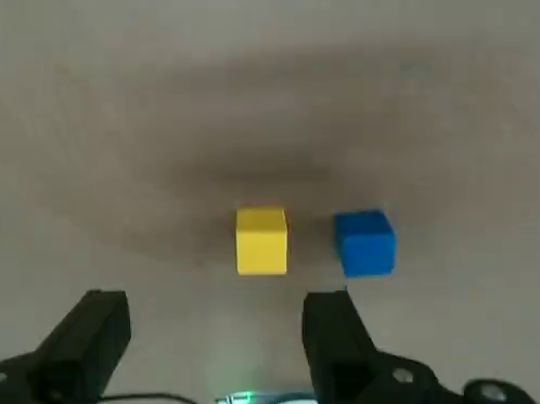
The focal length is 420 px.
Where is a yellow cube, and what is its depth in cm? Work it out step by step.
Position in the image: (260, 226)
Opposite edges: (261, 208), (261, 274)
Apparent size = 274 − 208 = 66 px
True size ≈ 6.7 cm
Distance from the camera = focal length × true size ÷ apparent size = 420 × 6.7 ÷ 66 = 42.6 cm
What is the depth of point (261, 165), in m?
0.427
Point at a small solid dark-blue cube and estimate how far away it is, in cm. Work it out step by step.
Position in the image: (364, 234)
Opposite edges: (363, 212), (368, 275)
Apparent size = √((368 − 363)² + (275 − 212)²) = 63 px
True size ≈ 6.5 cm
Distance from the camera = focal length × true size ÷ apparent size = 420 × 6.5 ÷ 63 = 43.3 cm
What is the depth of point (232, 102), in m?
0.401
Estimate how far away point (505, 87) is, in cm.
39.2
